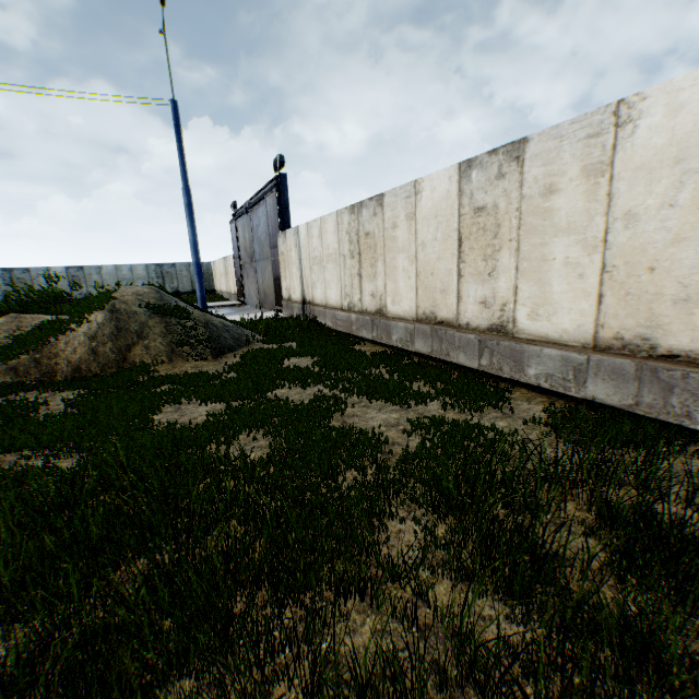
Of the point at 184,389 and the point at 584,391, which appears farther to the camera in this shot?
the point at 184,389

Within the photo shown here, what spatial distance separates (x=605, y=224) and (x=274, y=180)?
1506 cm

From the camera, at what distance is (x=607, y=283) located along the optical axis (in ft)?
14.4

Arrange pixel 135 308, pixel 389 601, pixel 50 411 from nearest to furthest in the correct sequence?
pixel 389 601 < pixel 50 411 < pixel 135 308

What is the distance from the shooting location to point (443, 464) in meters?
3.61

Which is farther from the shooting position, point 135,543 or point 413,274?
point 413,274

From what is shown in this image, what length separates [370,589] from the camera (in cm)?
212

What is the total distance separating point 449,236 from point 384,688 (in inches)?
253

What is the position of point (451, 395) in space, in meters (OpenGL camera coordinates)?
(1.60, -0.73, -5.46)

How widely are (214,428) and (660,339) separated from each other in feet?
18.1

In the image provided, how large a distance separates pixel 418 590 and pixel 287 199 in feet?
52.4

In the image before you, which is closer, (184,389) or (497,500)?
(497,500)

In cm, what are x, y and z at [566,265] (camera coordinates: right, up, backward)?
(298, 115, -480)

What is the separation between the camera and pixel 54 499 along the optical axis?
3.03m

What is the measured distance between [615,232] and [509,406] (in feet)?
8.45

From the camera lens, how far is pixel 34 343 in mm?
7156

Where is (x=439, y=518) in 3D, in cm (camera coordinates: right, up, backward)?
(75, -140, -290)

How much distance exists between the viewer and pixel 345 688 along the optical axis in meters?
1.76

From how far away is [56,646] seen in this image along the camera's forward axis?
179 cm

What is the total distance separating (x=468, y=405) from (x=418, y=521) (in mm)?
2750

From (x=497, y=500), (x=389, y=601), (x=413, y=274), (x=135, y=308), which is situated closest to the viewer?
(x=389, y=601)

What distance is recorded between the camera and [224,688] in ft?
5.49

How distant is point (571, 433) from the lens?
3.99 meters
